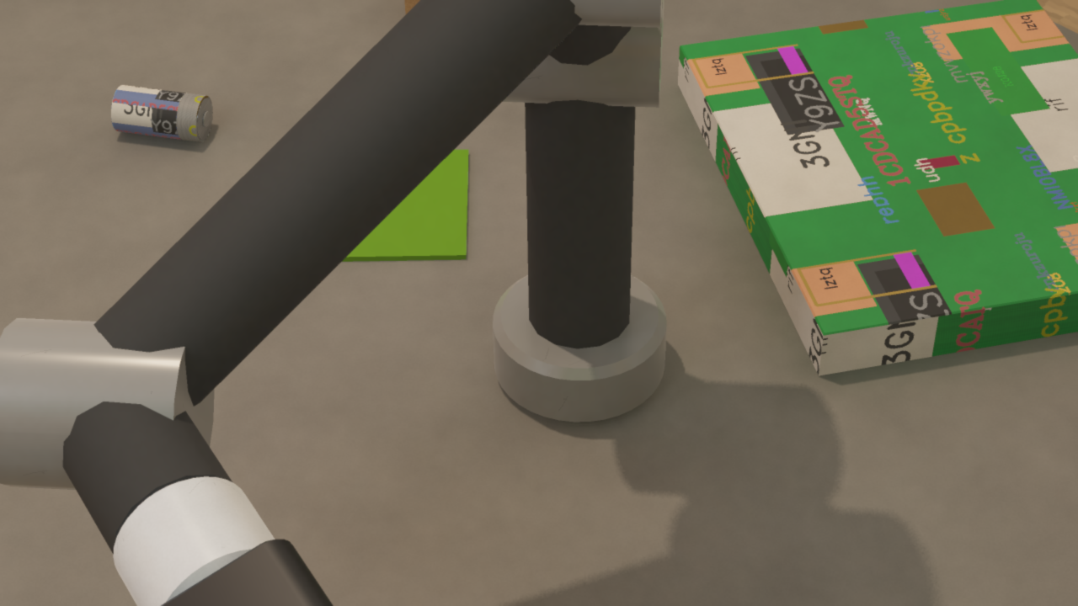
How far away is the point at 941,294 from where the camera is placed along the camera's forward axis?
948mm

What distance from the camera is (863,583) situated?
850 mm

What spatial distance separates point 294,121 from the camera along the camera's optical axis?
1.105 m

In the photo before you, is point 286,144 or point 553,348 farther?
point 553,348

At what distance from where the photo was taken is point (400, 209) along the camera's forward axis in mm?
1040

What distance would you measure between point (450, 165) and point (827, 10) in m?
0.270

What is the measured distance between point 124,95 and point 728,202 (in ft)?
1.107

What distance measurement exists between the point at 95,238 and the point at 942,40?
481 millimetres

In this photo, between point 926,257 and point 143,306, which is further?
point 926,257

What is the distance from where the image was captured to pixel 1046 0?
98.45 inches

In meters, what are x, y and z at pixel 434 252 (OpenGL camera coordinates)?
(-0.054, 0.026, -1.014)

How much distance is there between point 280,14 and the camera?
1186 millimetres

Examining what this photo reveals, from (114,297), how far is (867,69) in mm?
427

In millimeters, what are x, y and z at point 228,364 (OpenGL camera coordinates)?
(-114, -22, -722)

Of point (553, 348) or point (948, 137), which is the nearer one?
point (553, 348)

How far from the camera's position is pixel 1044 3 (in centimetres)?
249.5

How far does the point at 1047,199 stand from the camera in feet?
3.285
